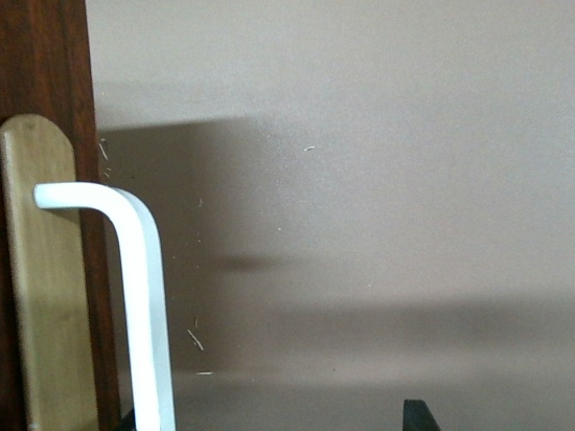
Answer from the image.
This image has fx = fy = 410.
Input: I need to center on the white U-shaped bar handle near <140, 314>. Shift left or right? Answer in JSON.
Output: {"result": "left"}
